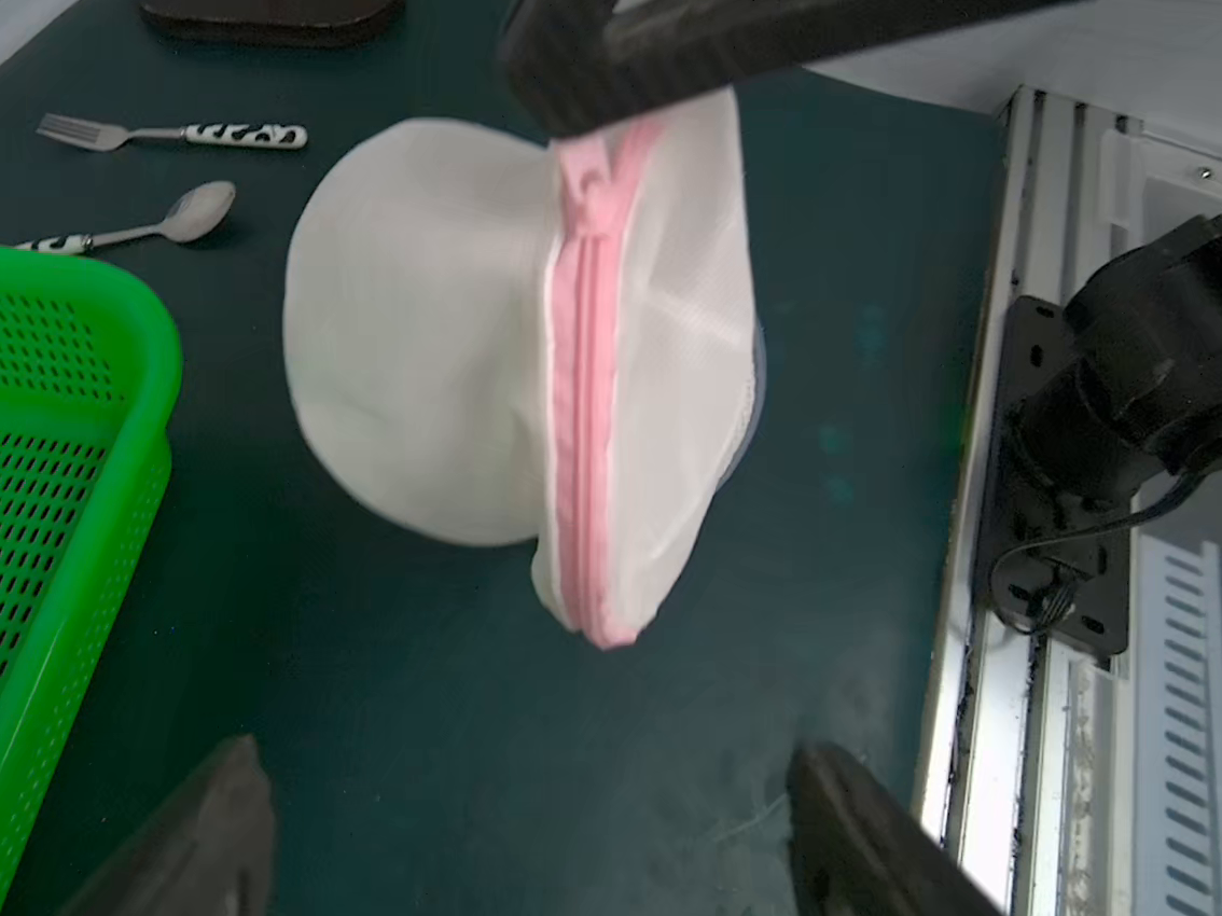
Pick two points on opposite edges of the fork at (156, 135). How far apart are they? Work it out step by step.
True size ≈ 19.0 cm
Endpoints: (37, 130), (305, 143)
Size in pixels = √((305 - 37)² + (143 - 130)²) = 268 px
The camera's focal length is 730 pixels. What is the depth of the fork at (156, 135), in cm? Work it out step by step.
Distance = focal length × true size / size in pixels = 730 × 19.0 / 268 = 51.8 cm
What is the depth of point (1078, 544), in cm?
36.9
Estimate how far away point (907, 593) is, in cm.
37.2
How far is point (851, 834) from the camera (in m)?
0.078
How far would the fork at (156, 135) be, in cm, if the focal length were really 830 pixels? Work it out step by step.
Distance = focal length × true size / size in pixels = 830 × 19.0 / 268 = 58.8 cm
